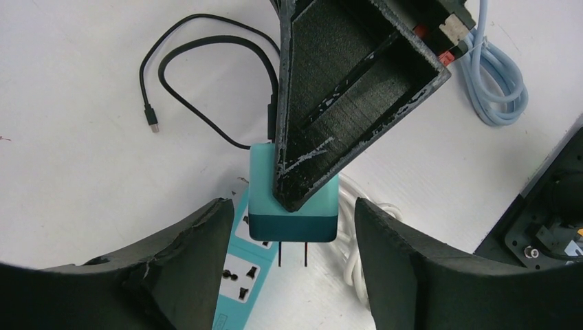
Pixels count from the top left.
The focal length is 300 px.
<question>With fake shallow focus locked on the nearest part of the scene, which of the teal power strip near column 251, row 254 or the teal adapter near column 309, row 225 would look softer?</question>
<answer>The teal power strip</answer>
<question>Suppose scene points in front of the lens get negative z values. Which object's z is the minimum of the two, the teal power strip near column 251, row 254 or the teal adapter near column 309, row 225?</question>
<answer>The teal power strip</answer>
